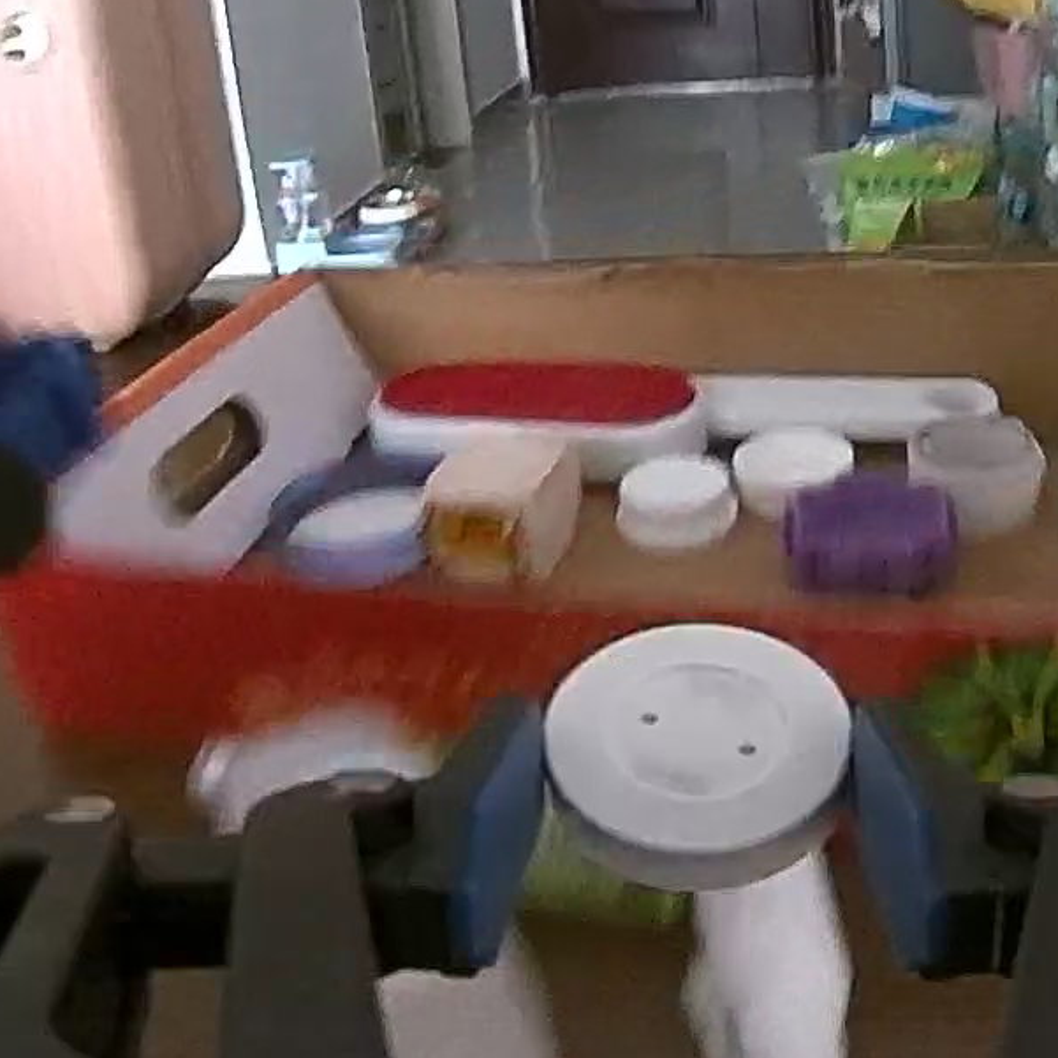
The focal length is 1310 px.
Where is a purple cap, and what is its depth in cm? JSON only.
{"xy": [866, 532], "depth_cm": 39.2}
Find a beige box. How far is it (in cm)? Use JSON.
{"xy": [497, 509], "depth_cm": 40.5}
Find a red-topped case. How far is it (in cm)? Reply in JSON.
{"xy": [537, 404], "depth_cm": 47.8}
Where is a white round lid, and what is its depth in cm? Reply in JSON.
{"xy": [699, 734], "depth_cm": 13.2}
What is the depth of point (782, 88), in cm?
480.9
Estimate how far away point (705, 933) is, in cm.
25.8
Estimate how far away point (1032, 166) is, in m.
2.38
